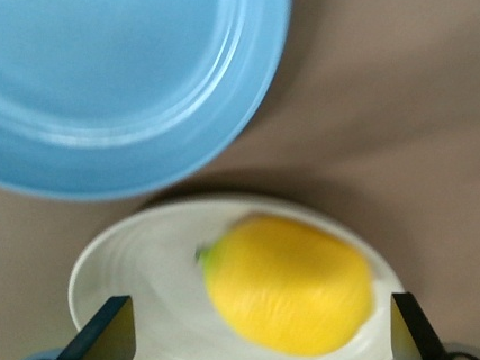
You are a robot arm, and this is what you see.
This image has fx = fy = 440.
[INFO] width across the lemon at (287, 282): 0.091 metres.
